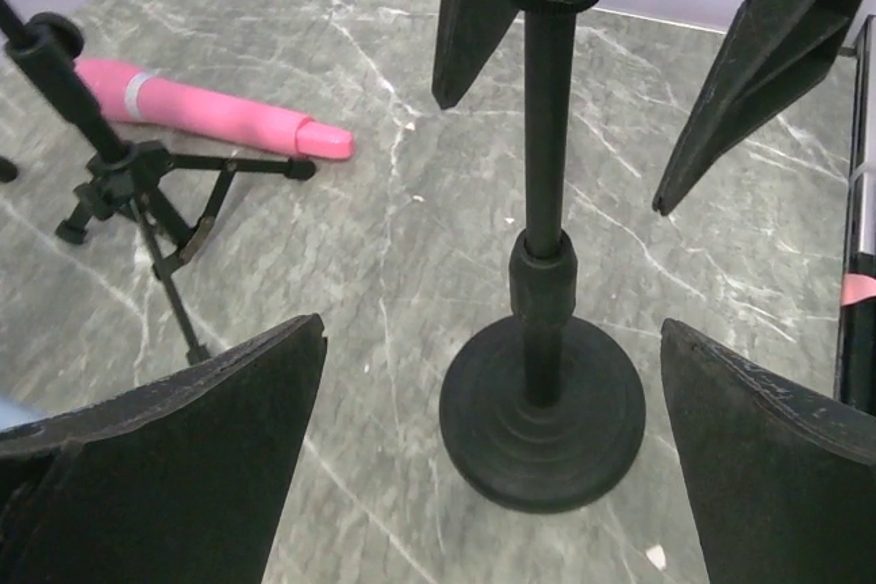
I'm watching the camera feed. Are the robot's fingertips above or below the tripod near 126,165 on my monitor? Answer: Below.
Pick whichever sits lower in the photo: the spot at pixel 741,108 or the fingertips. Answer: The fingertips.
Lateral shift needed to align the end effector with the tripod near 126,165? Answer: Left by 19.9 centimeters.
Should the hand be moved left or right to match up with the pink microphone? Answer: Left.
